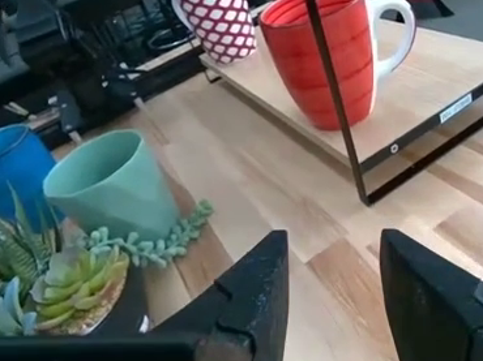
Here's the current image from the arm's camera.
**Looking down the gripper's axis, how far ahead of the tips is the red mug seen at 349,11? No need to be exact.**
227 mm.

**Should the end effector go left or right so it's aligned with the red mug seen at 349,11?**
Right.

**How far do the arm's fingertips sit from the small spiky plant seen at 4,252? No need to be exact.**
262 mm.

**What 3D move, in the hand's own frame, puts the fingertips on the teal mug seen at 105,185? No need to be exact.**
157 mm left; 64 mm down; 200 mm forward.

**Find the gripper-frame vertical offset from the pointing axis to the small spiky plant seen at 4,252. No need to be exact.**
87 mm down.

